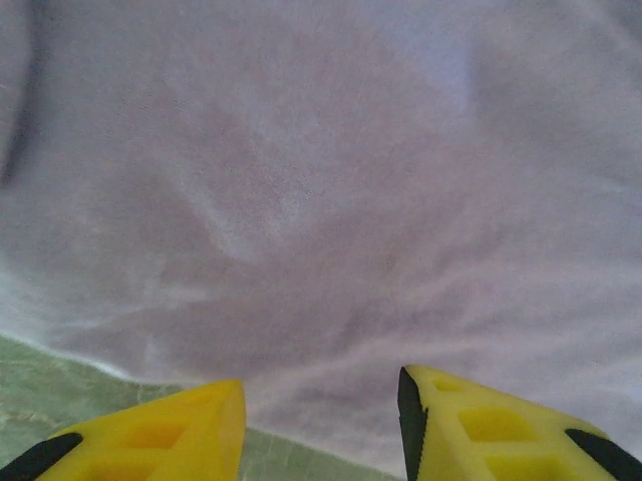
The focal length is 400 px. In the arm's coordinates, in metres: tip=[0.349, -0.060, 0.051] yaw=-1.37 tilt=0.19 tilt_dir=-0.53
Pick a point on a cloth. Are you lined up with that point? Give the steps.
Cloth: at (302, 197)
Where the gripper would land: (308, 319)
Offset right in the picture ≈ -0.001 m
Offset up in the picture ≈ 0.040 m
Picture right, in the arm's axes = (cos(yaw), sin(yaw)) = (cos(-1.37), sin(-1.37)) = (0.199, -0.980)
Picture up, in the arm's axes = (-sin(yaw), cos(yaw)) = (0.980, 0.199)
Move = offset right × picture right + offset up × picture up = -0.001 × (0.199, -0.980) + 0.040 × (0.980, 0.199) = (0.039, 0.009) m
Goal = tip + move = (0.349, -0.060) + (0.039, 0.009) = (0.388, -0.051) m
Length of the move = √(0.039² + 0.009²) = 0.040 m
Lined up (within 0.02 m)? 0.040 ≥ 0.02, so no
